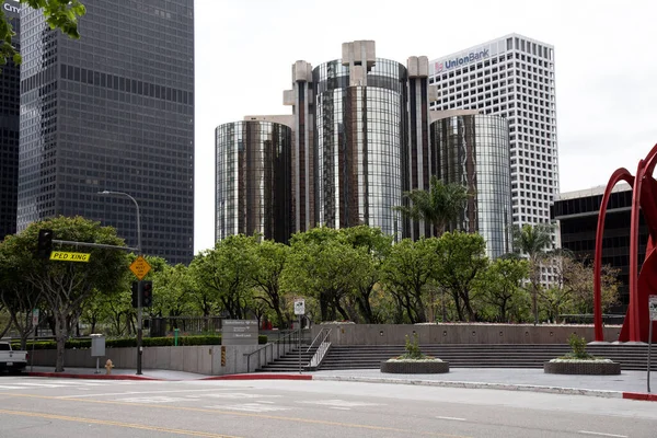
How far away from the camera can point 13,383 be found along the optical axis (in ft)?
98.1

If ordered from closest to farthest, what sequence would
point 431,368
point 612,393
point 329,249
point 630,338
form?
point 612,393 < point 431,368 < point 630,338 < point 329,249

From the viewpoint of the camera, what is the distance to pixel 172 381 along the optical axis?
3312cm

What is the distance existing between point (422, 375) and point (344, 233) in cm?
4468

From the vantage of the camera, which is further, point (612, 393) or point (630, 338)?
point (630, 338)

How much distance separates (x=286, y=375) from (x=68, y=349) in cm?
2087

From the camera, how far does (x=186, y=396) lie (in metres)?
22.4

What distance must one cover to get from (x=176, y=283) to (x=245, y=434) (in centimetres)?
6382

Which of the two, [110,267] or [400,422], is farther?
[110,267]

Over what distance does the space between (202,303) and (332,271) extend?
2096cm

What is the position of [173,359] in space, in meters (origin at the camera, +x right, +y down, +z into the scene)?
(-7.85, 7.13, 40.91)

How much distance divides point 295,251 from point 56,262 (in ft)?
86.1

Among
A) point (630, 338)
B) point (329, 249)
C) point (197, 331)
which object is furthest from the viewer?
point (329, 249)

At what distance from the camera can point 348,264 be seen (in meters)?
58.5

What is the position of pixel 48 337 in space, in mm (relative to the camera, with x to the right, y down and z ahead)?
(-26331, 11182, 76000)

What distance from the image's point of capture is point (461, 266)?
213 ft

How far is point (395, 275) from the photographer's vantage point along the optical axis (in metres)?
64.3

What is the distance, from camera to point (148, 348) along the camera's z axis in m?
42.5

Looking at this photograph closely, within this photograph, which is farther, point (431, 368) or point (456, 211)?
point (456, 211)

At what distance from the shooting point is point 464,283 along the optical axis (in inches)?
2611

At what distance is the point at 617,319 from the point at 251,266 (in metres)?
34.1

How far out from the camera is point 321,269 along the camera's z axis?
5834 centimetres

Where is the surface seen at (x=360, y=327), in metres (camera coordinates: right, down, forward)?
(1.77, 5.97, 44.22)
